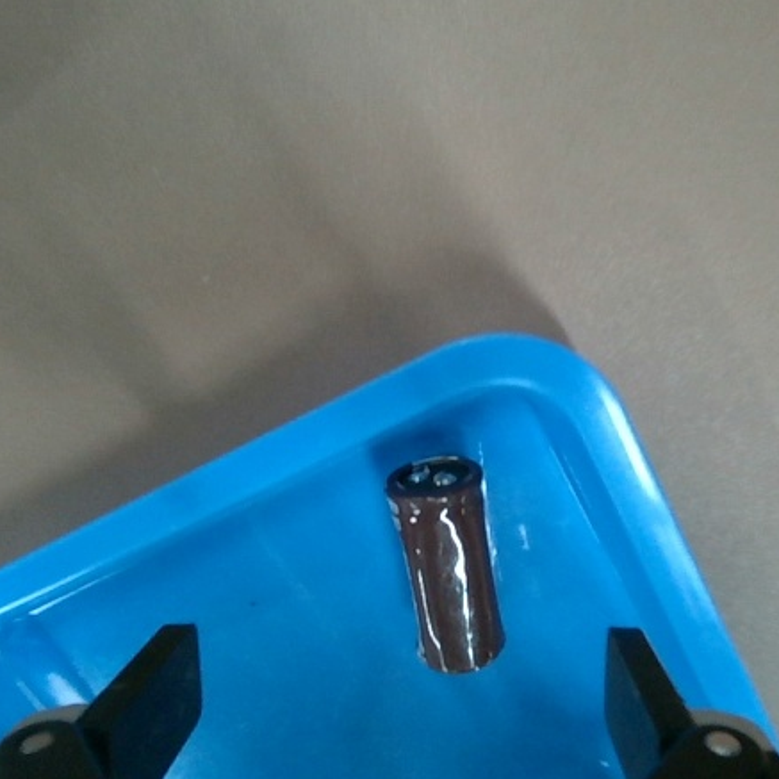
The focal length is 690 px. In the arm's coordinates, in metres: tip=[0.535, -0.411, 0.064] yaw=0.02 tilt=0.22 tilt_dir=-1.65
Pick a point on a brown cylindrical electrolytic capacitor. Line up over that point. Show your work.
Brown cylindrical electrolytic capacitor: pixel (434, 494)
Going straight down, the gripper lands at: (414, 570)
Error right in the picture ≈ 0.006 m
Error up in the picture ≈ 0.025 m
Picture right, in the arm's axes = (cos(yaw), sin(yaw)) = (cos(0.02), sin(0.02)) = (1.000, 0.020)
Picture up, in the arm's axes = (-sin(yaw), cos(yaw)) = (-0.020, 1.000)
Move = error right × picture right + error up × picture up = 0.006 × (1.000, 0.020) + 0.025 × (-0.020, 1.000) = (0.005, 0.025) m
Target = tip + move = (0.535, -0.411) + (0.005, 0.025) = (0.540, -0.386) m
Distance to move = √(0.005² + 0.025²) = 0.025 m
Lined up to begin with (within 0.02 m)? 0.025 ≥ 0.02, so no
